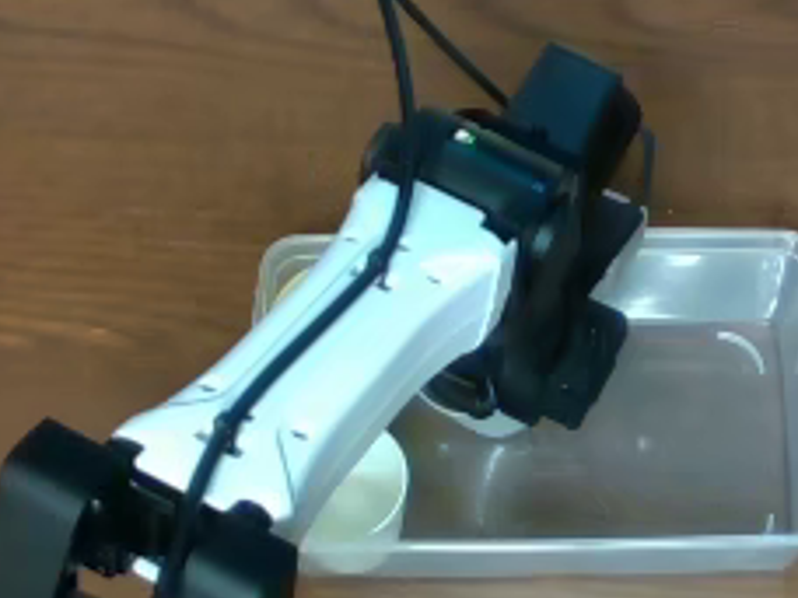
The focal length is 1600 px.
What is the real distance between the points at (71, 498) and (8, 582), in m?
0.04
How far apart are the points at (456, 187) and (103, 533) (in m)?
0.19
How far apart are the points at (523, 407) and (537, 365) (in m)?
0.03
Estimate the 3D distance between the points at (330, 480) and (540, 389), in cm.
25.1
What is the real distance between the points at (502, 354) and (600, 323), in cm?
7.1
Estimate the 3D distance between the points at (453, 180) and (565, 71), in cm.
11.4
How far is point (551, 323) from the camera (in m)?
0.74
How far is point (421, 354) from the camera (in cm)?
57.9
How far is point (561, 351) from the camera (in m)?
0.78
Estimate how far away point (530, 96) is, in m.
0.69
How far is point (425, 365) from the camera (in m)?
0.59
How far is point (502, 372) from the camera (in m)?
0.76
